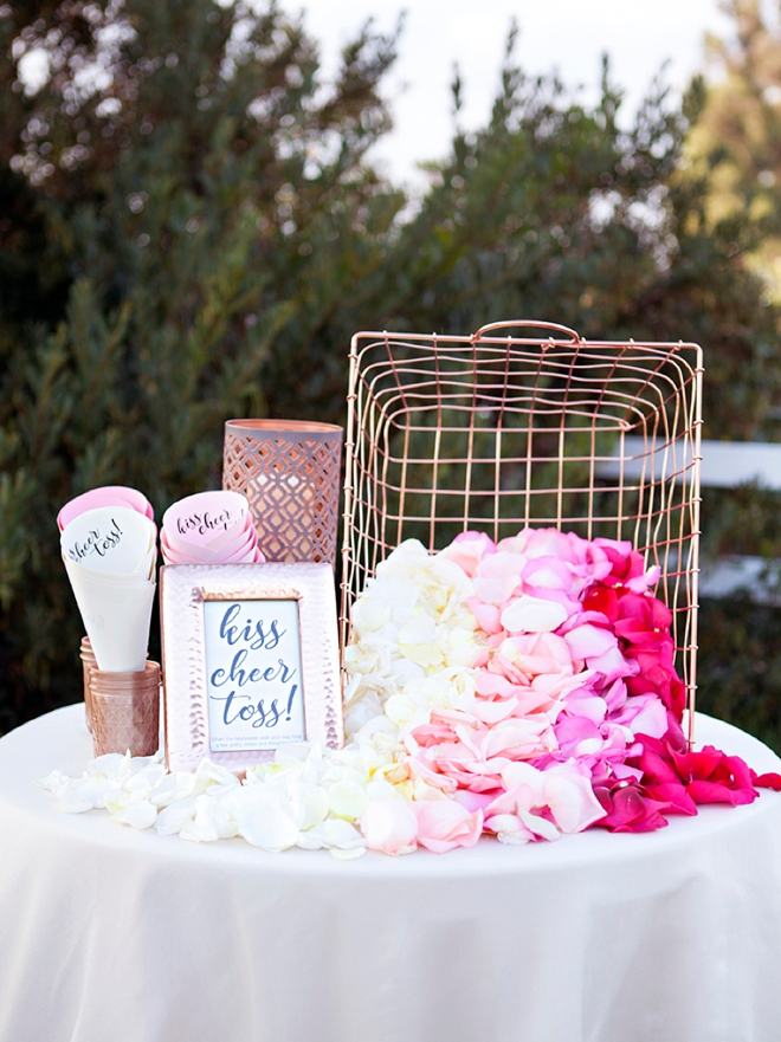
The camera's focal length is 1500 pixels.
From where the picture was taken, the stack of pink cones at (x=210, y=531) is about 1.57 m away.
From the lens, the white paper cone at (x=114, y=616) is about 1.51 m away.
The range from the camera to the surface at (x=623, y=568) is 1.64 m.
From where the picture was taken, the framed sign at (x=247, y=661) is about 1.53 m away.
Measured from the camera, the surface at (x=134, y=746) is 1.56 m away.
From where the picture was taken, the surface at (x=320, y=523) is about 1.68 m away.
